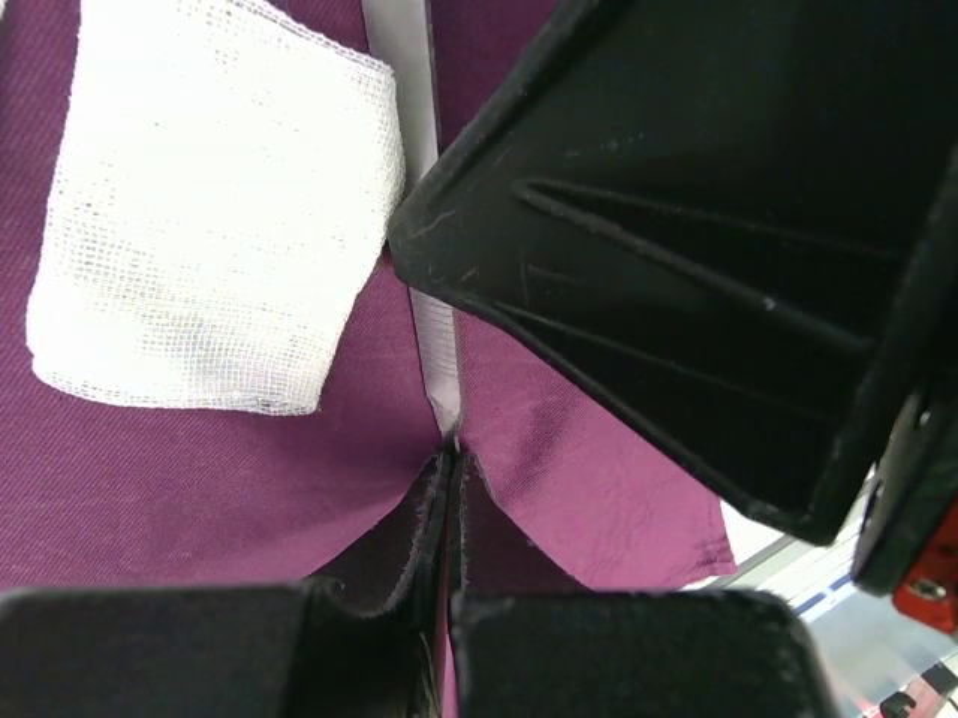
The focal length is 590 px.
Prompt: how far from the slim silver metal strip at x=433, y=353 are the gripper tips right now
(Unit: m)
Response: 0.035 m

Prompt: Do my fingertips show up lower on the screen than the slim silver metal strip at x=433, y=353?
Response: yes

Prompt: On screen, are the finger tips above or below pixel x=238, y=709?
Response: above

